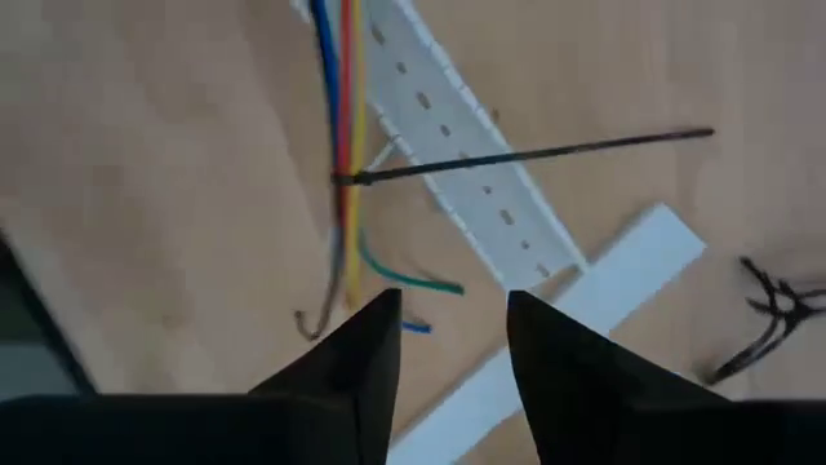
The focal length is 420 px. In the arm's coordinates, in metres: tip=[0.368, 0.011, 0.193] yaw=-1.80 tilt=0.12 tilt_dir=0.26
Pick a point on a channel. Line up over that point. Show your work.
Channel: pixel (478, 194)
Spot straight below the gripper: (451, 191)
Error right in the picture ≈ 0.019 m
Error up in the picture ≈ -0.001 m
Picture right, in the arm's axes = (cos(yaw), sin(yaw)) = (cos(-1.80), sin(-1.80)) = (-0.227, -0.974)
Picture up, in the arm's axes = (-sin(yaw), cos(yaw)) = (0.974, -0.227)
Move = error right · picture right + error up · picture up = 0.019 · (-0.227, -0.974) + (-0.001) · (0.974, -0.227) = (-0.005, -0.018) m
Goal = tip + move = (0.368, 0.011) + (-0.005, -0.018) = (0.363, -0.007) m
Distance to move = √((-0.005)² + (-0.018)²) = 0.019 m
Lined up before the move (within 0.02 m)? 0.019 < 0.02, so yes
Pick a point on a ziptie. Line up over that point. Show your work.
Ziptie: pixel (542, 153)
Spot straight below the gripper: (451, 191)
Error right in the picture ≈ 0.062 m
Error up in the picture ≈ 0.029 m
Picture right, in the arm's axes = (cos(yaw), sin(yaw)) = (cos(-1.80), sin(-1.80)) = (-0.227, -0.974)
Picture up, in the arm's axes = (-sin(yaw), cos(yaw)) = (0.974, -0.227)
Move = error right · picture right + error up · picture up = 0.062 · (-0.227, -0.974) + 0.029 · (0.974, -0.227) = (0.014, -0.067) m
Goal = tip + move = (0.368, 0.011) + (0.014, -0.067) = (0.382, -0.056) m
Distance to move = √(0.014² + (-0.067)²) = 0.068 m
Lined up before the move (within 0.02 m)? 0.068 ≥ 0.02, so no
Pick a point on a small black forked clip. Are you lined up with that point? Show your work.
Small black forked clip: pixel (775, 317)
Spot straight below the gripper: (451, 191)
Error right in the picture ≈ 0.242 m
Error up in the picture ≈ -0.089 m
Picture right, in the arm's axes = (cos(yaw), sin(yaw)) = (cos(-1.80), sin(-1.80)) = (-0.227, -0.974)
Picture up, in the arm's axes = (-sin(yaw), cos(yaw)) = (0.974, -0.227)
Move = error right · picture right + error up · picture up = 0.242 · (-0.227, -0.974) + (-0.089) · (0.974, -0.227) = (-0.142, -0.216) m
Goal = tip + move = (0.368, 0.011) + (-0.142, -0.216) = (0.226, -0.205) m
Distance to move = √((-0.142)² + (-0.216)²) = 0.258 m
Lined up (within 0.02 m)? 0.258 ≥ 0.02, so no
